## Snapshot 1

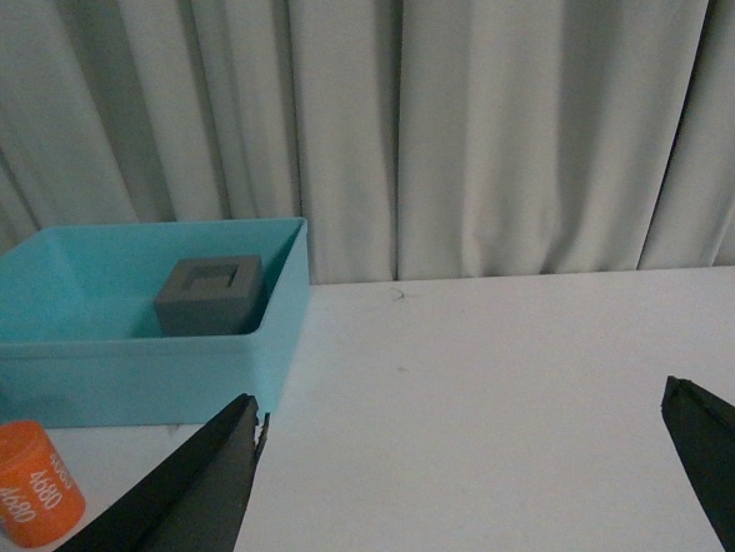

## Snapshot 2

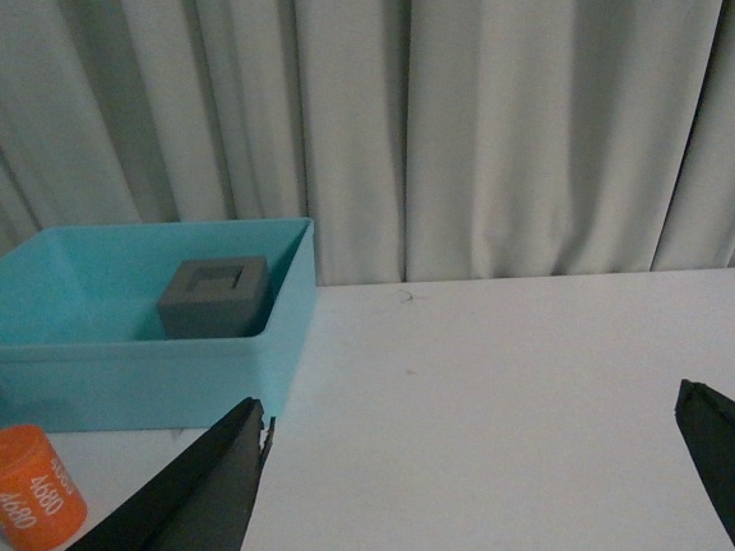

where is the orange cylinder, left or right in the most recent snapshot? left
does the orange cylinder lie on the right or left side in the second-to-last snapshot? left
